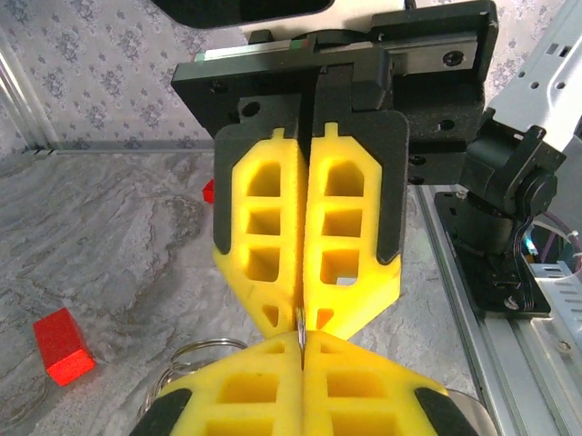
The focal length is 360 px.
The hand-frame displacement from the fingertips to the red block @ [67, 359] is 7.7 inches left, 6.4 inches down and 5.7 inches forward.
